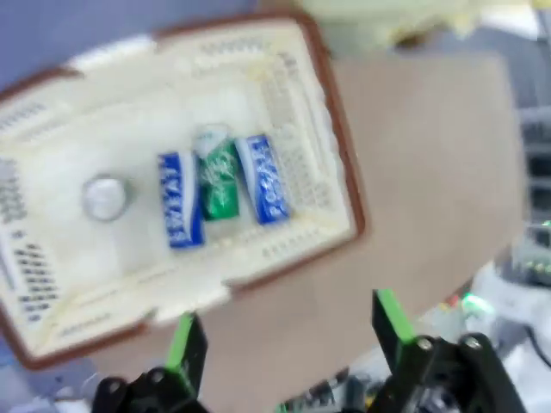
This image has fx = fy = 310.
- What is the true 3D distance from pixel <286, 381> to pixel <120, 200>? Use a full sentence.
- The distance from pixel <286, 381> to pixel <120, 200> is 458 mm.
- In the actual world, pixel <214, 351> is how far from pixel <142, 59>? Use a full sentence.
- Pixel <214, 351> and pixel <142, 59> sit about 447 mm from each other.
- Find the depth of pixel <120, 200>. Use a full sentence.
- The scene depth at pixel <120, 200> is 299 mm.
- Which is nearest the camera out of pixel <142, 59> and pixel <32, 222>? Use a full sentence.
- Between pixel <142, 59> and pixel <32, 222>, the one closer to the camera is pixel <142, 59>.
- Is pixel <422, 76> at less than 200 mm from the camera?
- No.
